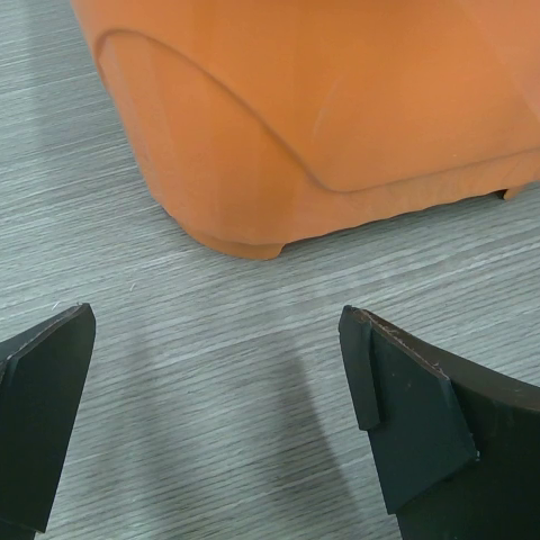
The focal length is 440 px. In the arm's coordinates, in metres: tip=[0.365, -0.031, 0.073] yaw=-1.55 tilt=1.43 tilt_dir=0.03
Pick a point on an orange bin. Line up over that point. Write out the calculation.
Orange bin: at (286, 120)
Where the gripper would land: (224, 377)
Offset right in the image ≈ 0.023 m
Offset up in the image ≈ 0.043 m
Image right, in the arm's axes = (cos(yaw), sin(yaw)) = (cos(-1.55), sin(-1.55)) = (0.021, -1.000)
Image up, in the arm's axes = (-sin(yaw), cos(yaw)) = (1.000, 0.021)
Move = offset right * image right + offset up * image up = 0.023 * (0.021, -1.000) + 0.043 * (1.000, 0.021) = (0.043, -0.022) m
Target = tip + move = (0.365, -0.031) + (0.043, -0.022) = (0.408, -0.053) m
Length of the move = sqrt(0.043^2 + (-0.022)^2) = 0.048 m
Lined up before the move (within 0.02 m)? 0.048 >= 0.02, so no
